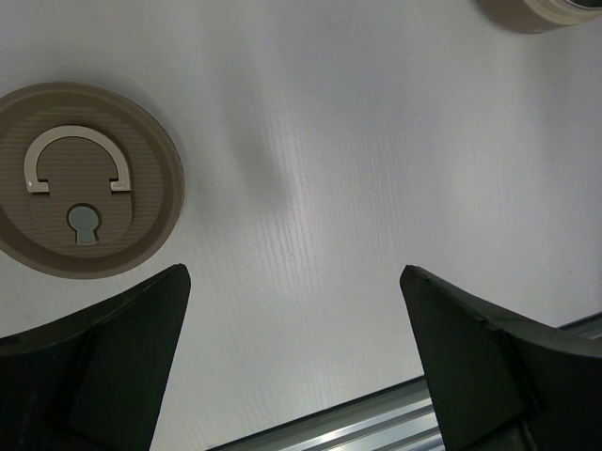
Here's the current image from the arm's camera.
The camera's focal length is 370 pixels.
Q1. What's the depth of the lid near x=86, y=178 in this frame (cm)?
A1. I'd estimate 21.1cm.

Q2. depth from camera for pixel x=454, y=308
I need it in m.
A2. The camera is 0.102m from pixel x=454, y=308.

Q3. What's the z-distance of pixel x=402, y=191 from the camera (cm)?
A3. I'd say 28.2cm.

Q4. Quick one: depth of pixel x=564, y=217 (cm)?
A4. The depth is 32.9cm.

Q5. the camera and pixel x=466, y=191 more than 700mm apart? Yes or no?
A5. No

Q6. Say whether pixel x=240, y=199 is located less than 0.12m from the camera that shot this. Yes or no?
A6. No

